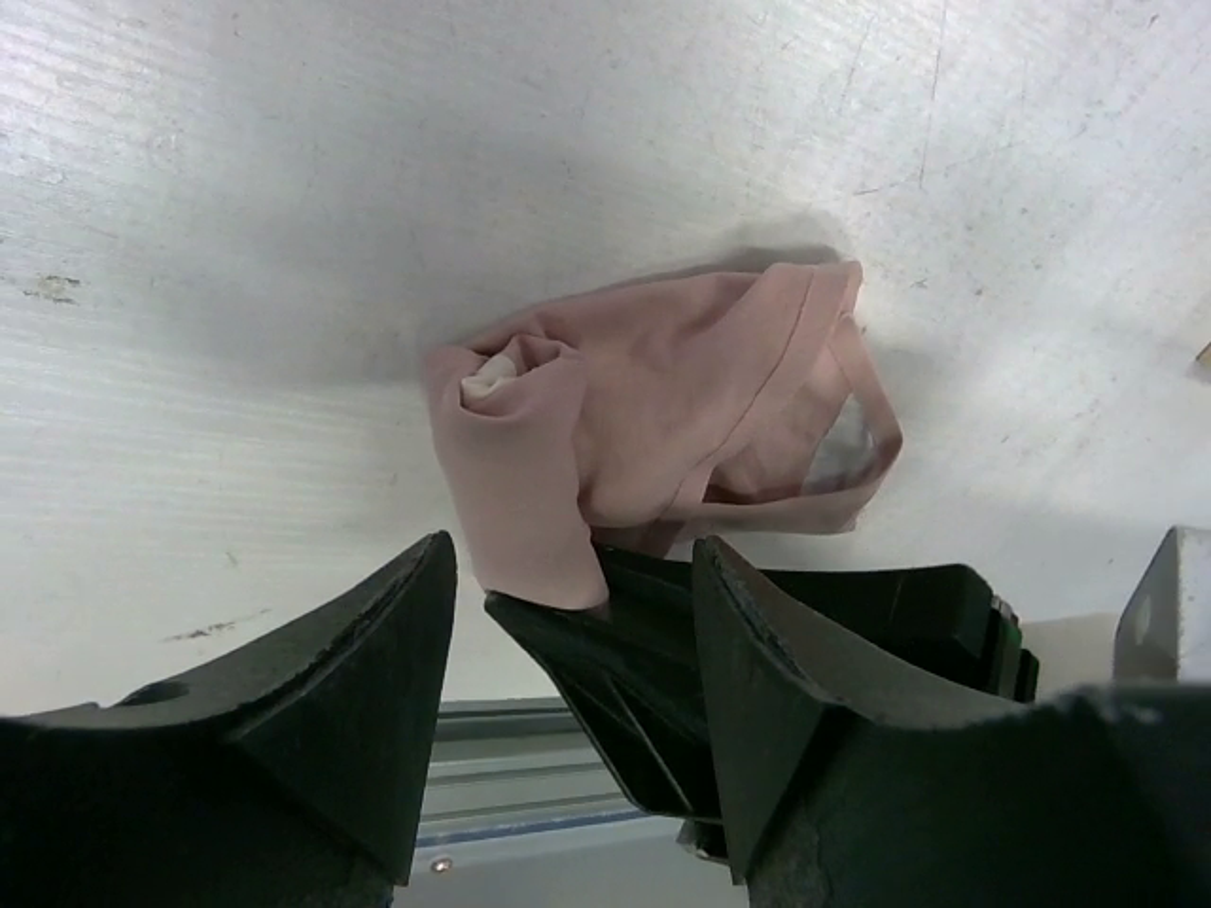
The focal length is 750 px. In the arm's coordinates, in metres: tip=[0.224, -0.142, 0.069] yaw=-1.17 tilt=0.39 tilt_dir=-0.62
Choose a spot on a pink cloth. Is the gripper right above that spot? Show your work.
Pink cloth: at (666, 411)
Spot straight below the gripper: (535, 451)
Gap right in the picture ≈ 0.038 m
Gap up in the picture ≈ -0.005 m (measured parallel to the ground, though from here the point appears above the landing spot)
Picture right, in the arm's axes = (cos(yaw), sin(yaw)) = (cos(-1.17), sin(-1.17)) = (0.390, -0.921)
Picture up, in the arm's axes = (-sin(yaw), cos(yaw)) = (0.921, 0.390)
Move = gap right × picture right + gap up × picture up = 0.038 × (0.390, -0.921) + (-0.005) × (0.921, 0.390) = (0.010, -0.037) m
Goal = tip + move = (0.224, -0.142) + (0.010, -0.037) = (0.234, -0.179) m
Length of the move = √(0.010² + (-0.037)²) = 0.038 m
Lined up (within 0.02 m)? 0.038 ≥ 0.02, so no
